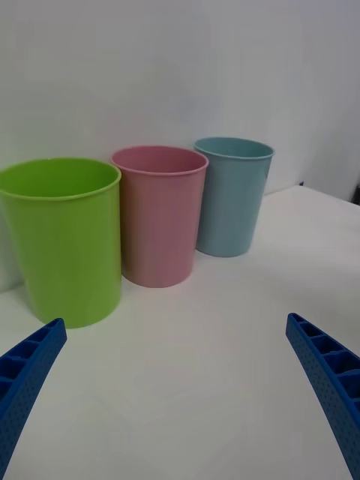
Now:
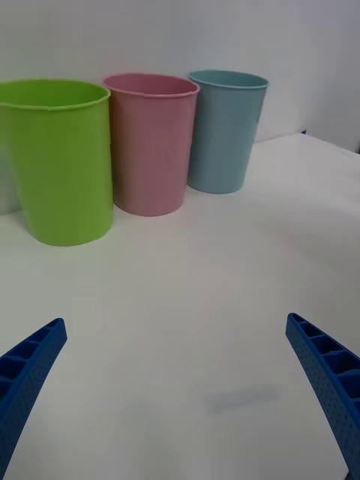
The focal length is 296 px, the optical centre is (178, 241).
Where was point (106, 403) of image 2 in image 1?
out of view
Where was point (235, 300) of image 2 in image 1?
[260, 390]
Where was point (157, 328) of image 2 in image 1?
[177, 432]
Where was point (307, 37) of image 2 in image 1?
[301, 102]
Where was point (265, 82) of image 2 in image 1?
[271, 151]
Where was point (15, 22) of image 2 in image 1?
[28, 110]
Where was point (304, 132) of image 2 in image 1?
[301, 184]
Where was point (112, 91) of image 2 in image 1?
[123, 171]
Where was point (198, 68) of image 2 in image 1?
[202, 136]
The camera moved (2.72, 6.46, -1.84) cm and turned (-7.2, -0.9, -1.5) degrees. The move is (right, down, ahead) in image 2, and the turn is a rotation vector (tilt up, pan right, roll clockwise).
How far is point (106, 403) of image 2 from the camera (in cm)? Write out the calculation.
Same point in image 1: out of view, so can't triangulate
Depth by eye: about 30.5 cm
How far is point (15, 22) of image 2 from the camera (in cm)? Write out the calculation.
Same point in image 1: (28, 110)
Lens distortion: small
Without the rotation = (28, 110) rotated by (7.2, 0.9, 1.5) degrees = (28, 60)
Disparity in y = 60 - 22 = 38 px
Pixels from centre = 60 - 241 = -181 px
Depth = (focal length * move down - pixels from centre * move ahead) / disparity = (296 * 6.46 - (-181) * (-1.84)) / 38 = (1912.16 - 333.04) / 38 = 1579.12 / 38 = 41.6 cm
